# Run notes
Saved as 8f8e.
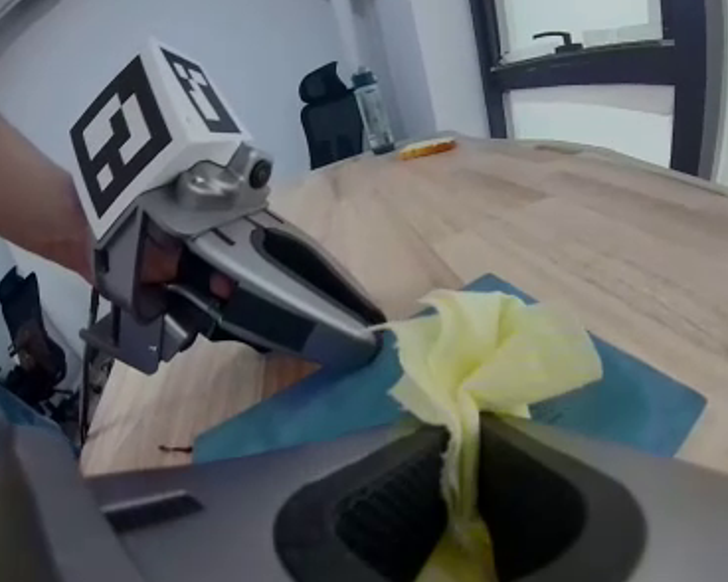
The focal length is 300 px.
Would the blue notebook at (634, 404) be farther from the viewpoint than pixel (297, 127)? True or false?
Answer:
False.
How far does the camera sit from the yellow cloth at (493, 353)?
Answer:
Looks like 0.101 m.
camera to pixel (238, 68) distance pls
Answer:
1.730 m from the camera.
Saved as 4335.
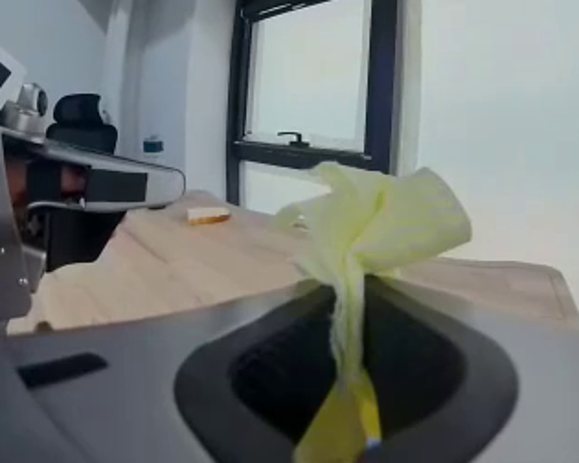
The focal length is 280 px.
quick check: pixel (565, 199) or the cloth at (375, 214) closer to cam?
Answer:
It's the cloth at (375, 214).
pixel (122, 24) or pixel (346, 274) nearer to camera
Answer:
Pixel (346, 274).
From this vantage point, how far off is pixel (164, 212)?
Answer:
Pixel (164, 212) sits about 0.990 m away.
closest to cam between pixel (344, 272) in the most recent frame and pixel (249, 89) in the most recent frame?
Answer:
It looks like pixel (344, 272) in the most recent frame is nearer.
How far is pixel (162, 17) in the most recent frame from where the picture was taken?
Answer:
Maybe 1.347 m.
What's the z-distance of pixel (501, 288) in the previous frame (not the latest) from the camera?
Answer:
The camera is 0.170 m from pixel (501, 288) in the previous frame (not the latest).
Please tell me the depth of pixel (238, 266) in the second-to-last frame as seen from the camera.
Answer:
Roughly 0.136 m.
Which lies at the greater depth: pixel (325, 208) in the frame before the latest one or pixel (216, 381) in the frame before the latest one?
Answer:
Farther: pixel (325, 208) in the frame before the latest one
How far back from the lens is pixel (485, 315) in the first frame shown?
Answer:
0.107 m or so.
